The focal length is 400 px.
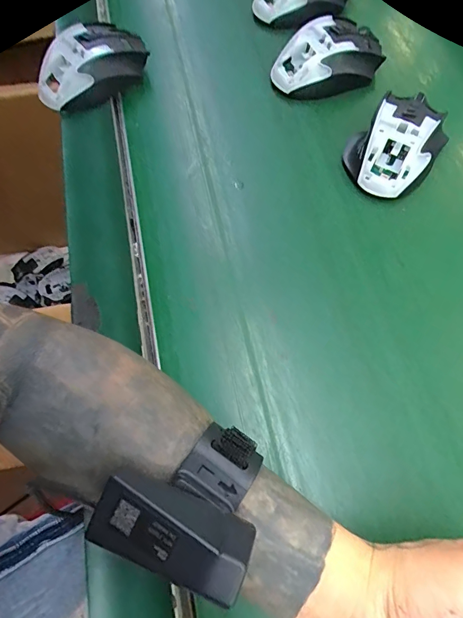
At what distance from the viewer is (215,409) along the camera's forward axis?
28.2cm

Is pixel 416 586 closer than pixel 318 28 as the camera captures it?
Yes

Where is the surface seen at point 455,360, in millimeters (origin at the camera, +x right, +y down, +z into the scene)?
(169, 39, 298)

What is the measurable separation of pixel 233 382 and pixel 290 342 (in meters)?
0.056

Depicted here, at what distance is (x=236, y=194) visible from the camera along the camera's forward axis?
0.358 meters

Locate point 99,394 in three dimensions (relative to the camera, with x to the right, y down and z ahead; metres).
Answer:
(-0.069, 0.045, 0.207)

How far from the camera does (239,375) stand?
292 millimetres

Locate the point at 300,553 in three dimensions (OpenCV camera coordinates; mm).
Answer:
(34, 120, 194)

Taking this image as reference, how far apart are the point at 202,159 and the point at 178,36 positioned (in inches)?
7.44

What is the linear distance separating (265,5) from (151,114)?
185 mm

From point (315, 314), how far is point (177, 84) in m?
0.292

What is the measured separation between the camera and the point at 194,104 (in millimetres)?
406

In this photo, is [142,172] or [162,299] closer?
[162,299]

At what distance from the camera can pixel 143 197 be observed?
0.356m

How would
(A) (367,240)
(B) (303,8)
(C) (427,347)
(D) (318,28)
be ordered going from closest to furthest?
(C) (427,347) → (A) (367,240) → (D) (318,28) → (B) (303,8)

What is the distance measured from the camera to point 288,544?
0.639 feet

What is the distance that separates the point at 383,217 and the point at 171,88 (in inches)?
10.16

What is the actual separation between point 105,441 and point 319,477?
0.487ft

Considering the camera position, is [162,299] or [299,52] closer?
[162,299]

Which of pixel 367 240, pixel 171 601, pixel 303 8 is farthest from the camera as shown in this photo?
pixel 303 8

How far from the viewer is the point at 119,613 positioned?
22.9 cm

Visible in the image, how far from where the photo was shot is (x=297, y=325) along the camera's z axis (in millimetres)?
313

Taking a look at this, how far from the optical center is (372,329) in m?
0.309
